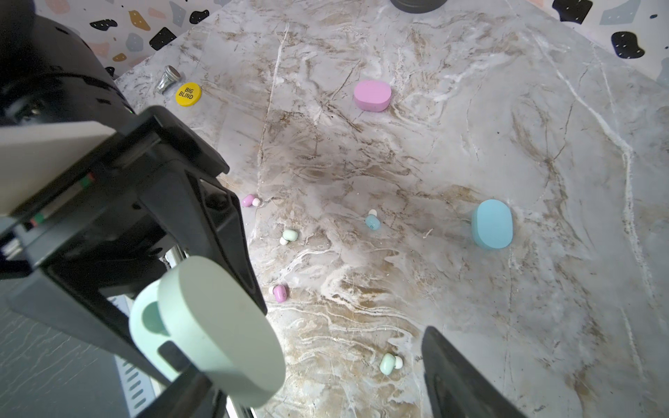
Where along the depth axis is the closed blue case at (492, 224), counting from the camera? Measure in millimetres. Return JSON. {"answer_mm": 291}
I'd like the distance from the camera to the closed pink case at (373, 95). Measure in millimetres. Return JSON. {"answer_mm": 369}
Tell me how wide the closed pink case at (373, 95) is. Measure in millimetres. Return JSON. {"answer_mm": 58}
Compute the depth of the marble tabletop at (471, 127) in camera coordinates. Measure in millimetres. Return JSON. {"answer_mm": 358}
